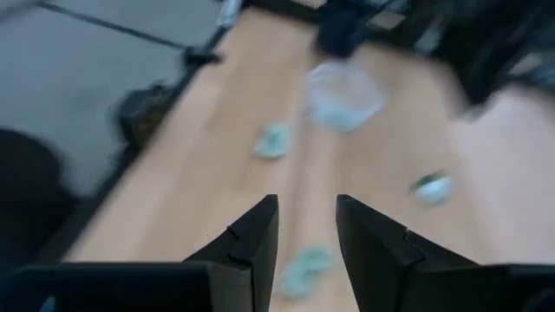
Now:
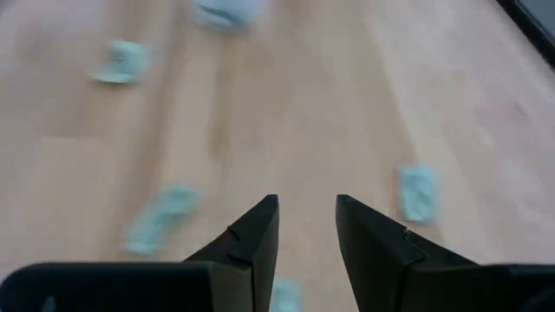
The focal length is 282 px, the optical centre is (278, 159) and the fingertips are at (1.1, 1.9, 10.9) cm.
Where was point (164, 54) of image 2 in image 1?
[300, 136]
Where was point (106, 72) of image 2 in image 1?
[261, 147]
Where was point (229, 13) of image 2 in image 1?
[342, 115]
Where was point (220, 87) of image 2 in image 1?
[338, 164]
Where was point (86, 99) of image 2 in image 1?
[247, 167]
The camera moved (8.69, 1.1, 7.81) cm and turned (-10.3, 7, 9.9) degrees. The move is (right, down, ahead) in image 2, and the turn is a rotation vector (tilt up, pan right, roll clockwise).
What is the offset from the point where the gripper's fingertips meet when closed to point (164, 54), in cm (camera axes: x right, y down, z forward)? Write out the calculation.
Match in image 1: (300, 136)
Lens distortion: small
With the camera's turn undone = (300, 136) rotated by (10.3, -7, -9.9) degrees = (257, 83)
Shift in x = 257 − 164 = 93 px
Pixels from centre = 257 − 278 = -21 px
Depth = (focal length × move right − pixels from centre × move ahead) / shift = (282 × 8.69 − (-21) × 7.81) / 93 = (2450.58 − (-164.01)) / 93 = 2614.59 / 93 = 28.1 cm
Right of the camera ≈ -11.5 cm
Down from the camera ≈ -10.6 cm
Offset = (right, down, depth) − fingertips = (-11.5, -10.6, 28.1) − (1.1, 1.9, 10.9) = (-12.6, -12.5, 17.2) cm
Would the fingertips close on that exact spot? no
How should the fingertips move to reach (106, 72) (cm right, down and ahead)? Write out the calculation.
Match in image 1: (261, 147)
Lens distortion: small
With the camera's turn undone = (261, 147) rotated by (10.3, -7, -9.9) degrees = (219, 101)
Shift in x = 219 − 106 = 113 px
Pixels from centre = 219 − 278 = -59 px
Depth = (focal length × move right − pixels from centre × move ahead) / shift = (282 × 8.69 − (-59) × 7.81) / 113 = (2450.58 − (-460.79)) / 113 = 2911.37 / 113 = 25.8 cm
Right of the camera ≈ -16.0 cm
Down from the camera ≈ -8.1 cm
Offset = (right, down, depth) − fingertips = (-16.0, -8.1, 25.8) − (1.1, 1.9, 10.9) = (-17.1, -10.0, 14.9) cm
Would the fingertips close on that exact spot? no
